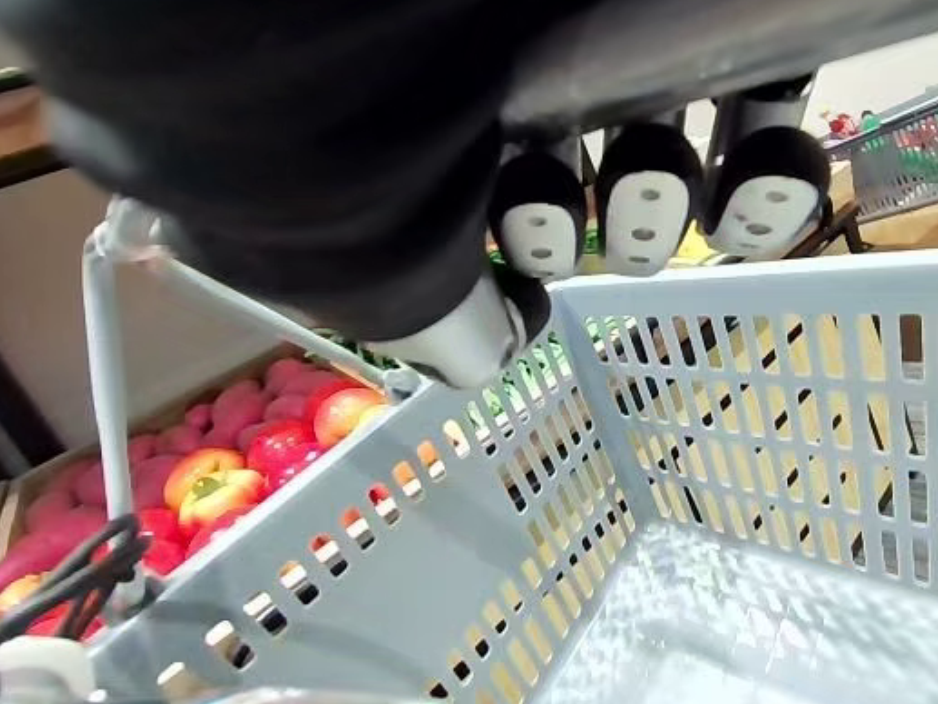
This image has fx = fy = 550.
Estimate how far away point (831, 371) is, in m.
0.260
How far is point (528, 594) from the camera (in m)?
0.313
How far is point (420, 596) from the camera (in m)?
0.266
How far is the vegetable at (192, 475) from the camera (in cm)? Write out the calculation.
Actual size ≈ 9.1 cm
Endpoints: (164, 494), (232, 450)
Apparent size = √((232 - 164)² + (494 - 450)²) = 81 px
Distance = focal length · actual size / apparent size = 550 · 9.1 / 81 = 61.8 cm
